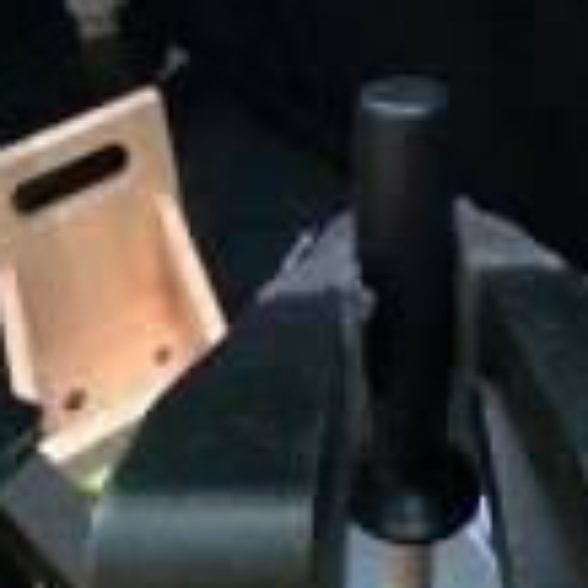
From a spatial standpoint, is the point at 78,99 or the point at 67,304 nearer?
the point at 67,304

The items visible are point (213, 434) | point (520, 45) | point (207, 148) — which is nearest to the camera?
point (213, 434)

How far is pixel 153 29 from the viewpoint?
88.8 cm

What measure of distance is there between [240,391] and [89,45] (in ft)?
2.857

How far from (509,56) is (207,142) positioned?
12.80 inches

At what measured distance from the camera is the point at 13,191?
563mm

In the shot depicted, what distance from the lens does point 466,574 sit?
431 millimetres

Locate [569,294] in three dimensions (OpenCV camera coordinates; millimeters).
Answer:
(34, 0, 103)

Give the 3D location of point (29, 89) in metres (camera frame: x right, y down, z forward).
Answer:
(-0.269, -0.158, 0.874)

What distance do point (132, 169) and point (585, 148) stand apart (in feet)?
1.004

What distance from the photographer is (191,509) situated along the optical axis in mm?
77

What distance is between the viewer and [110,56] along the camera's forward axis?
34.95 inches

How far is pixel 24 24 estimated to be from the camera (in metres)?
0.891

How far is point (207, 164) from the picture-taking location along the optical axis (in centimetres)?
76.8

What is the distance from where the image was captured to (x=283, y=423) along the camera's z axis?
8.6 centimetres

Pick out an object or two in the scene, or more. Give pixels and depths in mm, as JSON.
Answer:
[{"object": "black handle", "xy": [396, 218], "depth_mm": 117}]

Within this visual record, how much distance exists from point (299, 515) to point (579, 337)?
0.038 metres

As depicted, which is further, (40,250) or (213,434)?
(40,250)
